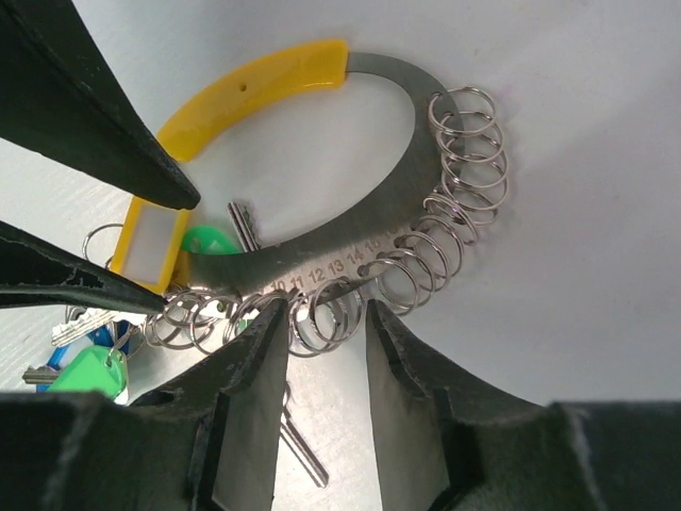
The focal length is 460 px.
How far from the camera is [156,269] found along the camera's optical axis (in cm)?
17.1

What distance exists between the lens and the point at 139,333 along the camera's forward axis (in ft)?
0.599

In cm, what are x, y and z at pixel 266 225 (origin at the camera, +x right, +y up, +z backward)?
(-2.8, 1.2, -17.5)

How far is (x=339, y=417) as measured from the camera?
17.0cm

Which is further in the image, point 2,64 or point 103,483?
point 2,64

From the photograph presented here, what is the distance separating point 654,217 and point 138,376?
19.9cm

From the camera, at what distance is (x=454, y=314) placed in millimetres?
161

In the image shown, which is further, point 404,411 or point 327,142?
point 327,142

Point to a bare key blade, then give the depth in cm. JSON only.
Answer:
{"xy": [302, 446], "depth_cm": 17.3}

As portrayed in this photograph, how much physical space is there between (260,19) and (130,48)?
0.057 m

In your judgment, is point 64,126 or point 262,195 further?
point 262,195

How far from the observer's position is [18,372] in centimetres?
19.8

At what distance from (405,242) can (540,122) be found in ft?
0.198

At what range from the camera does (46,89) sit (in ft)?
0.347

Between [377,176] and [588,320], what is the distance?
8.7 cm

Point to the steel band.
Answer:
(409,170)

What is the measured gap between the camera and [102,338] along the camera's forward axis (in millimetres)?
180

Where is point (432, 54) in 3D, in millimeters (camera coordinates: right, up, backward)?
(32, 71, -162)

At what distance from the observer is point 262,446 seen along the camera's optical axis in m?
0.084
